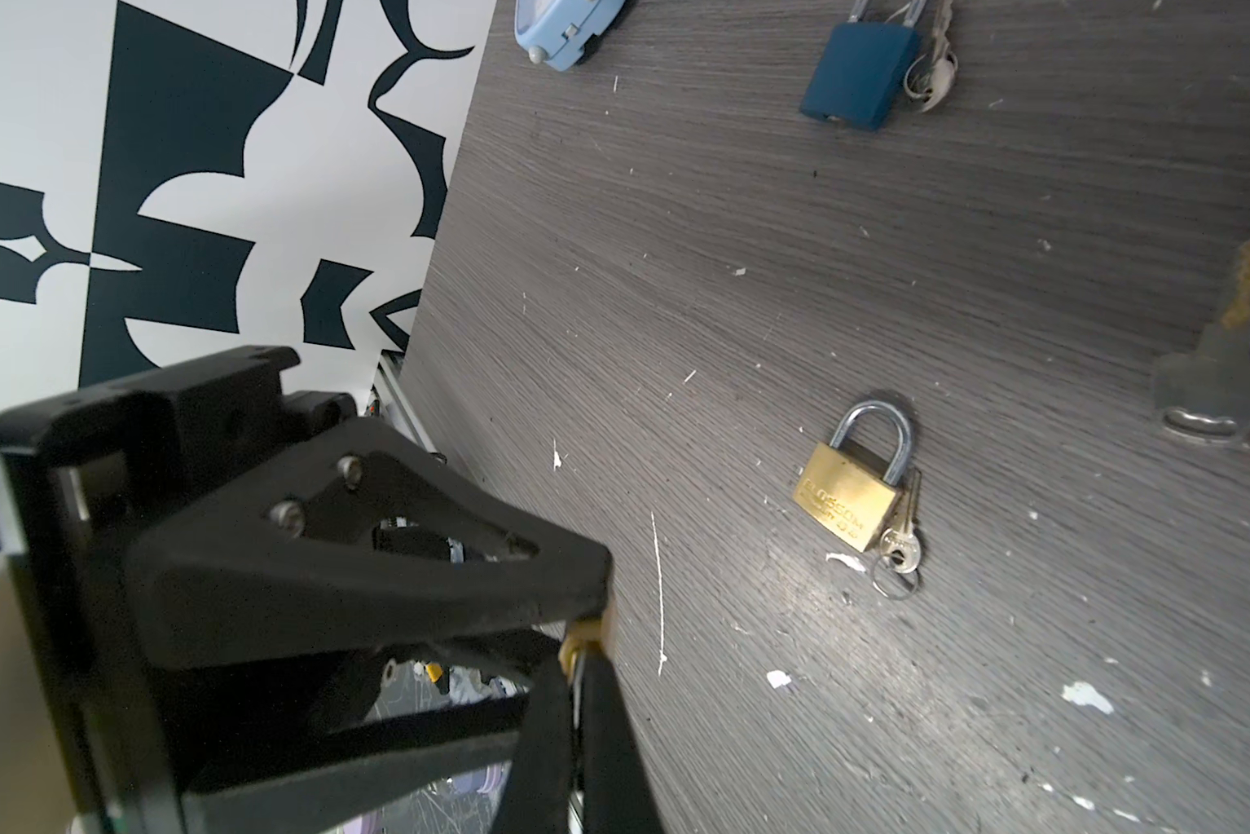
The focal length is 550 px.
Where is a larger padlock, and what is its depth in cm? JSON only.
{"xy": [868, 53], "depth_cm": 22.3}
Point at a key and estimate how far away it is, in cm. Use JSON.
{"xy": [1216, 393], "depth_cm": 14.8}
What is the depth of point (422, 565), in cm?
10.1
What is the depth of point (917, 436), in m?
0.207
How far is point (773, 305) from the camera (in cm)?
26.1
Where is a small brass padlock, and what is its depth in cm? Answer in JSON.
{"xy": [841, 492], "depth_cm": 21.7}
